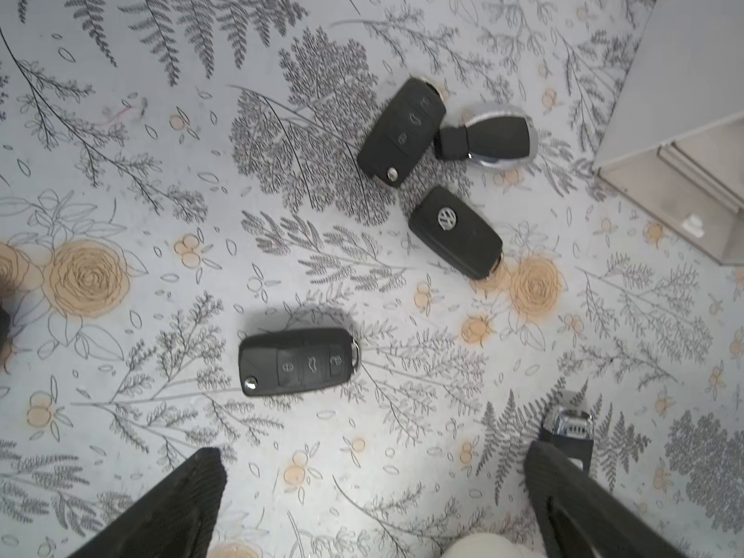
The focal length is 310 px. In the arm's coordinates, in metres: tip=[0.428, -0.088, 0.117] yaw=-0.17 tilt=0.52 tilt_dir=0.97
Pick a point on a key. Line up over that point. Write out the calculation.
Key: pixel (299, 362)
Spot straight below the gripper: (333, 373)
Gap right in the picture ≈ -0.020 m
Gap up in the picture ≈ 0.008 m
Picture right, in the arm's axes = (cos(yaw), sin(yaw)) = (cos(-0.17), sin(-0.17)) = (0.986, -0.169)
Picture up, in the arm's axes = (-sin(yaw), cos(yaw)) = (0.169, 0.986)
Move = gap right × picture right + gap up × picture up = -0.020 × (0.986, -0.169) + 0.008 × (0.169, 0.986) = (-0.018, 0.011) m
New position = tip + move = (0.428, -0.088) + (-0.018, 0.011) = (0.410, -0.077) m
Length of the move = √((-0.018)² + 0.011²) = 0.021 m
Lined up to begin with (within 0.02 m)? 0.021 ≥ 0.02, so no
